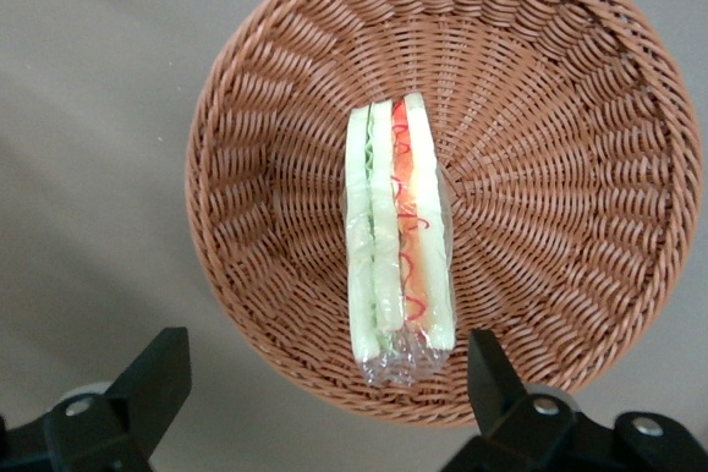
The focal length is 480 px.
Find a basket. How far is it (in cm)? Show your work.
Position in the image: (560, 106)
Edge pixels: (197, 250), (689, 98)
Apparent size = sqrt((689 - 197)^2 + (250 - 98)^2) = 515 px
Physical size: about 29.0 cm
Depth = focal length * physical size / apparent size = 480 * 29.0 / 515 = 27.0 cm
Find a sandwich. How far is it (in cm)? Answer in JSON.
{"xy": [395, 240], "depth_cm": 23.4}
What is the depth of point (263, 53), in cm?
27.2
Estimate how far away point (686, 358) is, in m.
0.337
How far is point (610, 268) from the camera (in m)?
0.293
